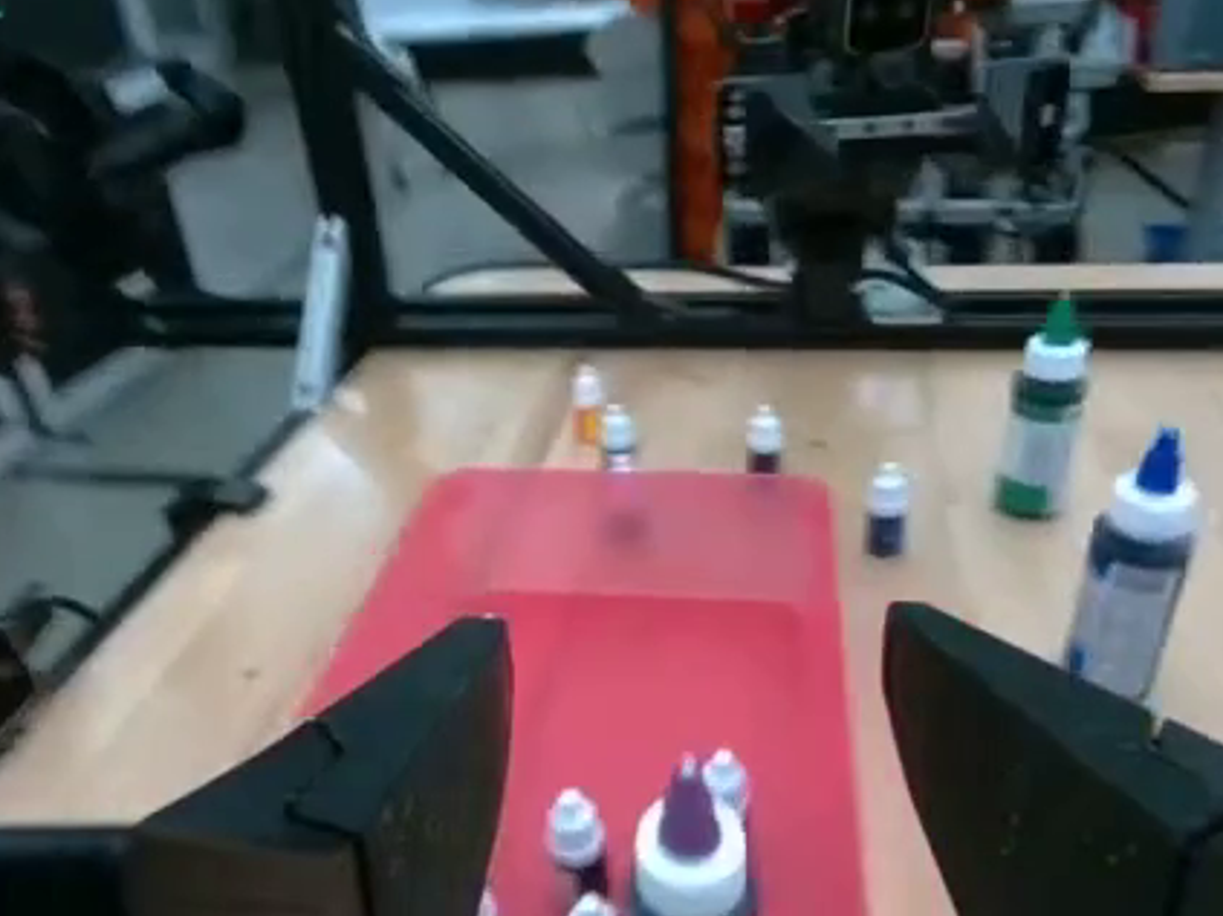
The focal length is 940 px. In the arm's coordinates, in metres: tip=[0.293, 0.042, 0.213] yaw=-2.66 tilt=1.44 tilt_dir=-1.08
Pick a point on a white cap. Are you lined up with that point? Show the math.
White cap: pixel (579, 836)
Going straight down, the gripper lands: below the image
Error right in the image ≈ -0.035 m
Error up in the image ≈ 0.129 m
Image right, in the arm's axes = (cos(yaw), sin(yaw)) = (cos(-2.66), sin(-2.66)) = (-0.886, -0.463)
Image up, in the arm's axes = (-sin(yaw), cos(yaw)) = (0.463, -0.886)
Move = error right * image right + error up * image up = -0.035 * (-0.886, -0.463) + 0.129 * (0.463, -0.886) = (0.091, -0.098) m
Target = tip + move = (0.293, 0.042) + (0.091, -0.098) = (0.384, -0.056) m
Length of the move = sqrt(0.091^2 + (-0.098)^2) = 0.134 m
Lined up (within 0.02 m)? 0.134 >= 0.02, so no
